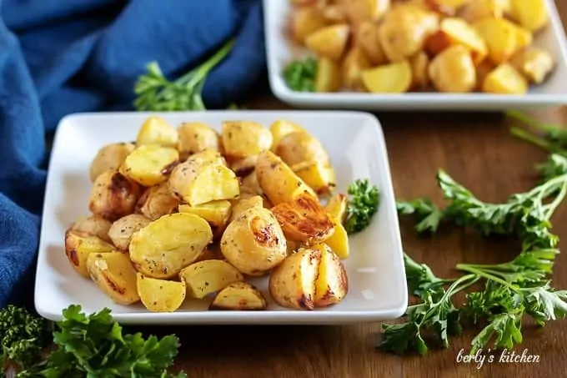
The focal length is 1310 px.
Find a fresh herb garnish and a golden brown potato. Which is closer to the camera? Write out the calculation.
Fresh herb garnish: pixel (177, 89), depth ≈ 82.2 cm
Golden brown potato: pixel (169, 244), depth ≈ 65.8 cm
Comparison: 65.8 < 82.2
Closer to the camera: golden brown potato
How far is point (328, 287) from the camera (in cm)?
65.6
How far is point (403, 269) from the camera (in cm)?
67.7
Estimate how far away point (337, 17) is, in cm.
86.4
